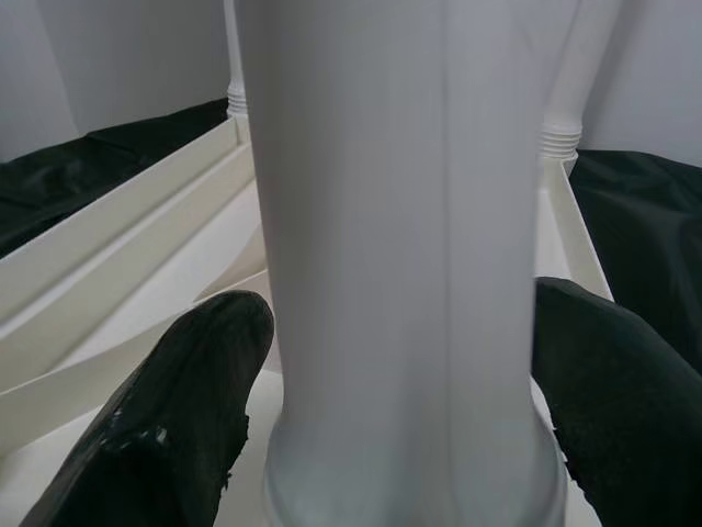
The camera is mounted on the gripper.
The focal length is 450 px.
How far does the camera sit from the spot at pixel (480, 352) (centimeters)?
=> 6.9
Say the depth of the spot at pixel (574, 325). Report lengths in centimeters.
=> 7.1
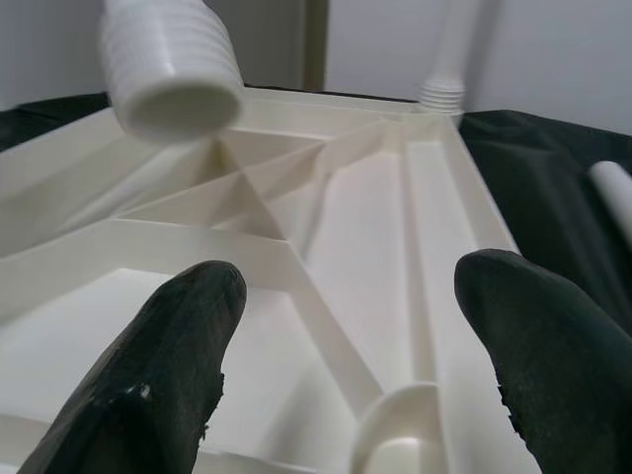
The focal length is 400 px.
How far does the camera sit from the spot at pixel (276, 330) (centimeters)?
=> 20.0
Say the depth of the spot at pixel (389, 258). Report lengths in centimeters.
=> 26.8
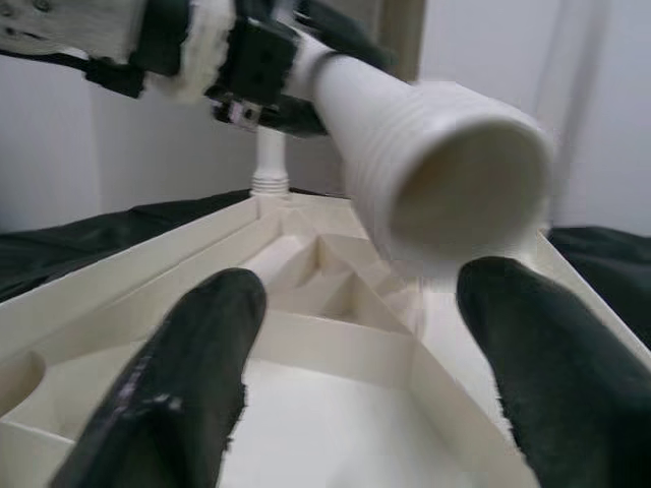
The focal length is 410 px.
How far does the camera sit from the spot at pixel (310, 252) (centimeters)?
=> 40.6
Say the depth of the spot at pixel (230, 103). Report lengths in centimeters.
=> 19.3
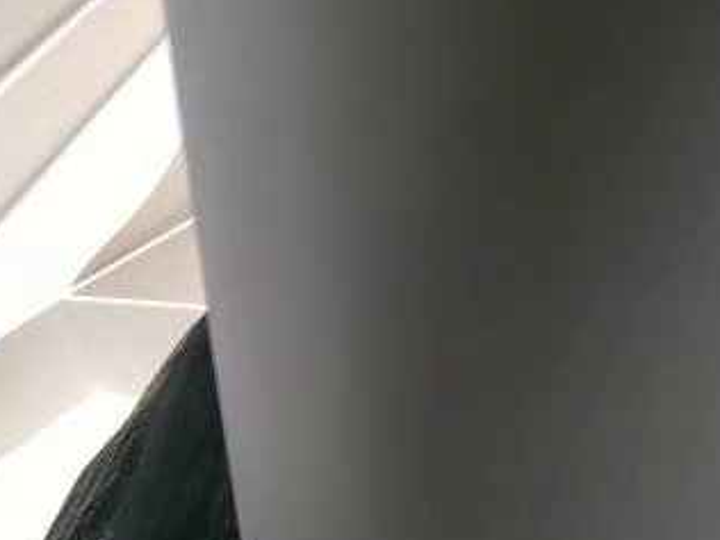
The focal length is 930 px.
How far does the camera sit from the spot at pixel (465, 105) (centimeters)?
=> 4.7
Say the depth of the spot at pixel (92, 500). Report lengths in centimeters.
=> 6.7
